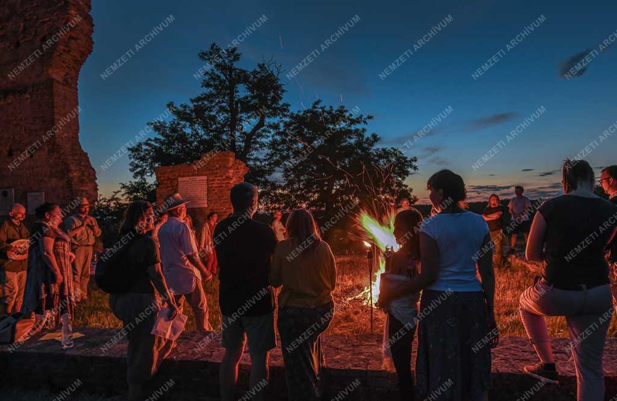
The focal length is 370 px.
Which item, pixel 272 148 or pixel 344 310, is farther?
pixel 272 148

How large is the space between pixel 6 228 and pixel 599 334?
722cm

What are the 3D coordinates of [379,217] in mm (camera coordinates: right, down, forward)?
(2374, 566, 12453)

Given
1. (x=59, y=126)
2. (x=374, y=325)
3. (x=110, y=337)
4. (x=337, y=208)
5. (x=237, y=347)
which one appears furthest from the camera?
(x=337, y=208)

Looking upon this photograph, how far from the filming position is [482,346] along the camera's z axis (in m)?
2.41

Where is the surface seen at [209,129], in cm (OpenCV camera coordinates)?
(-696, -499, 2608)

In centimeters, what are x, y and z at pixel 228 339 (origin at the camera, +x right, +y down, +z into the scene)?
(-66, 113, 303)

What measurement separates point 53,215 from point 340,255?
10.9m

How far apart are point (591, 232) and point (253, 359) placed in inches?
102

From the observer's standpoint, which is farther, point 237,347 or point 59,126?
point 59,126

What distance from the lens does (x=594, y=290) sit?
2.51 m

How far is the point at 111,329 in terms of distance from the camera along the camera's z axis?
173 inches

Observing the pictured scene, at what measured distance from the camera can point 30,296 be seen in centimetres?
492

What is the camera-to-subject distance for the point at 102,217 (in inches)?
886

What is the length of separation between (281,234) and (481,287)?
9363mm

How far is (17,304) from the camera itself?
584cm

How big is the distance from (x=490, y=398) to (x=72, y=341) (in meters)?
4.12

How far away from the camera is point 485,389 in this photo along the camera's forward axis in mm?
2412

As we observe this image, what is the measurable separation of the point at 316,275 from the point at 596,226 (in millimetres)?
1969

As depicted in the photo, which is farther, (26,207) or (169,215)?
(26,207)

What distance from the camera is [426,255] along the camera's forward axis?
96.2 inches

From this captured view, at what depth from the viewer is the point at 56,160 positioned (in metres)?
10.4

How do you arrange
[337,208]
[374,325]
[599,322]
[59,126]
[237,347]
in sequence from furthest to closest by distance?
[337,208] > [59,126] > [374,325] > [237,347] > [599,322]
